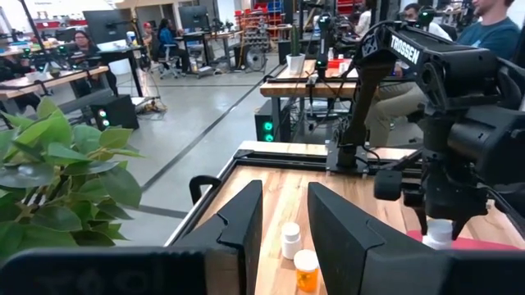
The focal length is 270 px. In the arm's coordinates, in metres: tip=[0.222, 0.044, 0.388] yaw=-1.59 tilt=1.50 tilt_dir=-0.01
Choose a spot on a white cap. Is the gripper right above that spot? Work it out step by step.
White cap: pixel (305, 258)
Where the gripper would land: below the image
Offset right in the image: about 0.037 m
Offset up in the image: about 0.265 m
Image right, in the arm's axes = (cos(yaw), sin(yaw)) = (cos(-1.59), sin(-1.59)) = (-0.019, -1.000)
Image up, in the arm's axes = (-sin(yaw), cos(yaw)) = (1.000, -0.019)
Move = offset right * image right + offset up * image up = 0.037 * (-0.019, -1.000) + 0.265 * (1.000, -0.019) = (0.264, -0.042) m
New position = tip + move = (0.222, 0.044) + (0.264, -0.042) = (0.486, 0.002) m
Length of the move = sqrt(0.264^2 + (-0.042)^2) = 0.267 m
Lined up (within 0.02 m)? 0.267 >= 0.02, so no
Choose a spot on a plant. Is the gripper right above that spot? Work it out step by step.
Plant: pixel (66, 188)
Where the gripper would land: below the image
Offset right in the image: about -0.165 m
Offset up in the image: about 0.078 m
Image right, in the arm's axes = (cos(yaw), sin(yaw)) = (cos(-1.59), sin(-1.59)) = (-0.019, -1.000)
Image up, in the arm's axes = (-sin(yaw), cos(yaw)) = (1.000, -0.019)
Move = offset right * image right + offset up * image up = -0.165 * (-0.019, -1.000) + 0.078 * (1.000, -0.019) = (0.081, 0.164) m
New position = tip + move = (0.222, 0.044) + (0.081, 0.164) = (0.303, 0.208) m
Length of the move = sqrt(0.081^2 + 0.164^2) = 0.183 m
Lined up (within 0.02 m)? 0.183 >= 0.02, so no
